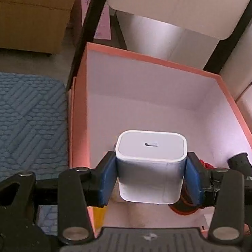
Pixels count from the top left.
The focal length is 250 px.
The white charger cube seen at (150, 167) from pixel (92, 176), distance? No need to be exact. Around 0.04 m, point to point.
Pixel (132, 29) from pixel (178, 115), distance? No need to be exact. Around 0.80 m, point to point.
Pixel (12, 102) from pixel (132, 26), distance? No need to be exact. Around 0.94 m, point to point.
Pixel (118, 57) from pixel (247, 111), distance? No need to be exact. Around 0.31 m, point to point.
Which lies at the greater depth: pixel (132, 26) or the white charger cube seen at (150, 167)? Pixel (132, 26) is further.
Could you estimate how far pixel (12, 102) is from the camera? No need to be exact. Looks like 0.44 m.
